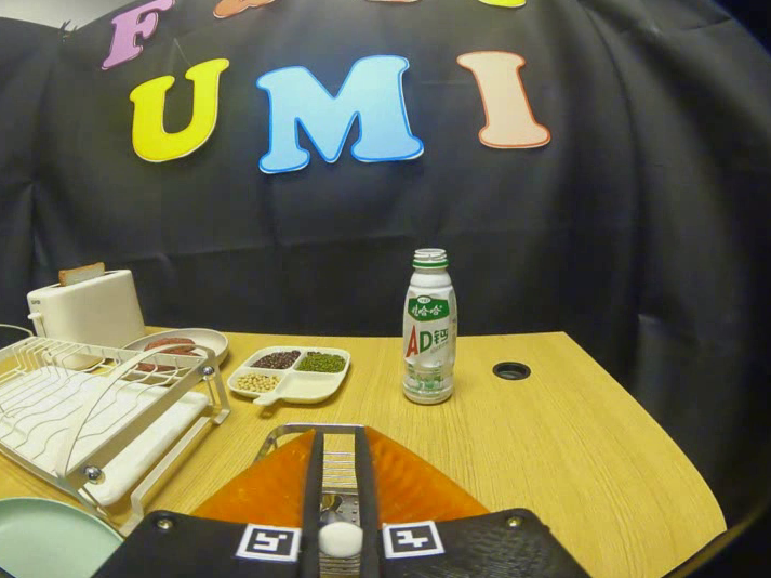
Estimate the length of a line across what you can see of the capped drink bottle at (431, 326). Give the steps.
Actual size ≈ 5.8 cm
Opposite edges: (403, 326), (456, 326)
Apparent size = 456 - 403 = 53 px
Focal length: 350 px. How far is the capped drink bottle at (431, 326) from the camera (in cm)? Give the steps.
Depth = focal length · actual size / apparent size = 350 · 5.8 / 53 = 38.3 cm
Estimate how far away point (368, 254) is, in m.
0.712
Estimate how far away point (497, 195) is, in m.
0.649
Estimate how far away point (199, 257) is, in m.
0.764
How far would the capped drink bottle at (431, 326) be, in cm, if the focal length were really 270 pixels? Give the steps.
Depth = focal length · actual size / apparent size = 270 · 5.8 / 53 = 29.5 cm
